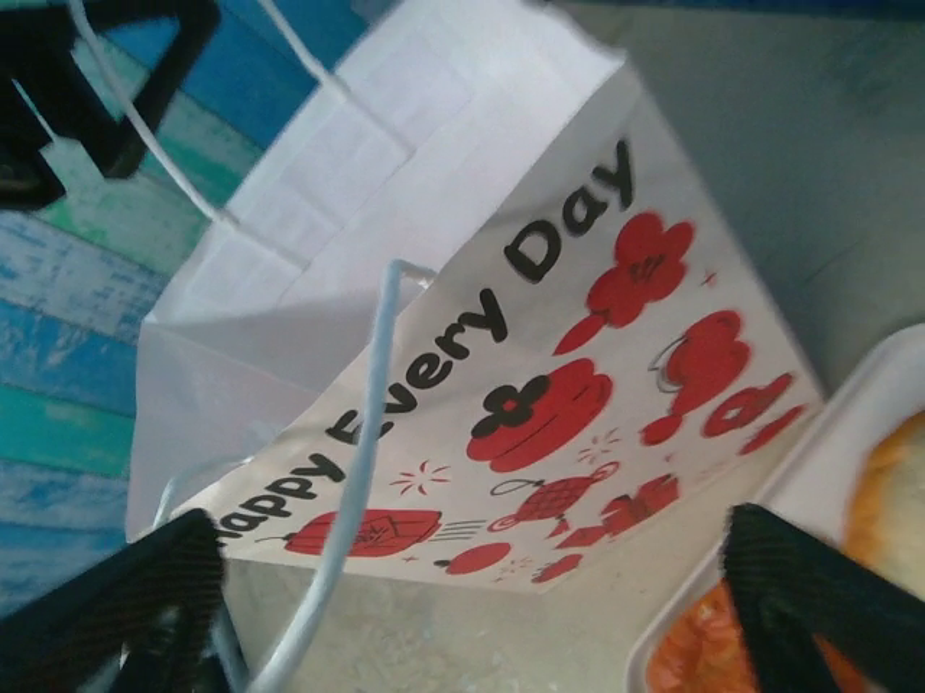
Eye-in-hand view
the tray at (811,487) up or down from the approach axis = down
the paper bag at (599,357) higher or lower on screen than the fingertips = higher
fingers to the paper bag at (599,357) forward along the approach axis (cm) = 10
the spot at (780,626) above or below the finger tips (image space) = below
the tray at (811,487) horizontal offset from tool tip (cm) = right 18
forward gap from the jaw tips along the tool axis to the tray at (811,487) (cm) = 16
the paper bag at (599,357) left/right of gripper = right
